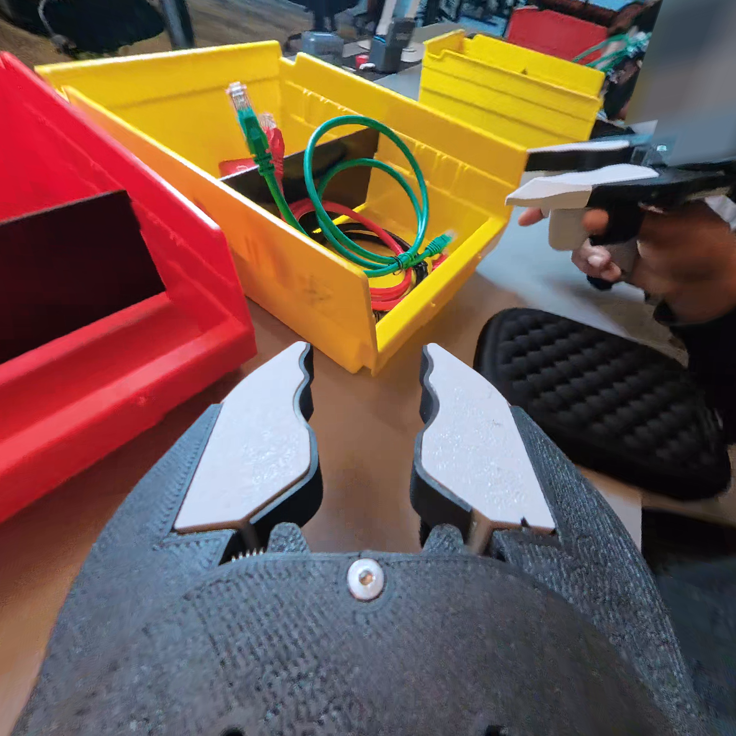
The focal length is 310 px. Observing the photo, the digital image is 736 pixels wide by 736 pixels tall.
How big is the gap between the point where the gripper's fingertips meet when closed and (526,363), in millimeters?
147

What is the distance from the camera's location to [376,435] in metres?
0.205

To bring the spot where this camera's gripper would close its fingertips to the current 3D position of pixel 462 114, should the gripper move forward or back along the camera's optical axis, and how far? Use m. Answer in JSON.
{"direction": "forward", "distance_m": 0.379}

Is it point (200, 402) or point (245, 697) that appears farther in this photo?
point (200, 402)

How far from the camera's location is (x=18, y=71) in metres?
0.199

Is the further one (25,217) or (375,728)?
(25,217)

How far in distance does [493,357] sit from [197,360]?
0.648 feet

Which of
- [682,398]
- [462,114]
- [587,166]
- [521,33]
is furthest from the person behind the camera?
[521,33]

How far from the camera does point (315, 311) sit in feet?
0.636

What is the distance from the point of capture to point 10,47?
211.6 centimetres

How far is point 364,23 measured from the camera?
12.009ft

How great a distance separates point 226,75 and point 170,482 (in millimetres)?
386

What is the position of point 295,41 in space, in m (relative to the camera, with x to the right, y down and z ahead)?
(-0.710, -3.191, 3.018)

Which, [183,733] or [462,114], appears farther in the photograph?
[462,114]

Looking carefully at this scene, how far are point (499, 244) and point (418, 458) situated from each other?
13.69 inches

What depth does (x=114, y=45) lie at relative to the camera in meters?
1.500

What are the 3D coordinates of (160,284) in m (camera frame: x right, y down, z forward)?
(-0.154, -0.062, 0.229)

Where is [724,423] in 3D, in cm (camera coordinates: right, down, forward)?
(29.6, 4.6, 25.7)

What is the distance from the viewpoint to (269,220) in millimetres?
160

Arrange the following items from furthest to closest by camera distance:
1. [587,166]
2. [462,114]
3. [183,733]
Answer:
[462,114] → [587,166] → [183,733]

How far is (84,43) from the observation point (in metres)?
1.469

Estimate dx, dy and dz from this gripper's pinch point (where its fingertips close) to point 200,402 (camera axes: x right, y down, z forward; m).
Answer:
(-0.109, 0.032, 0.056)

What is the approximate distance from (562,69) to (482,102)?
0.219 m

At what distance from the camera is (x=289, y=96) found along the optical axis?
0.328 meters

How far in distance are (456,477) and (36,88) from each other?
0.329 metres

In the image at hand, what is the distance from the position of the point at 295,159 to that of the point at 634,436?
1.050 ft

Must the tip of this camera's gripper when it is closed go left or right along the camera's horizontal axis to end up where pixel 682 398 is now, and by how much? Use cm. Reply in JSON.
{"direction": "right", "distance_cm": 23.7}
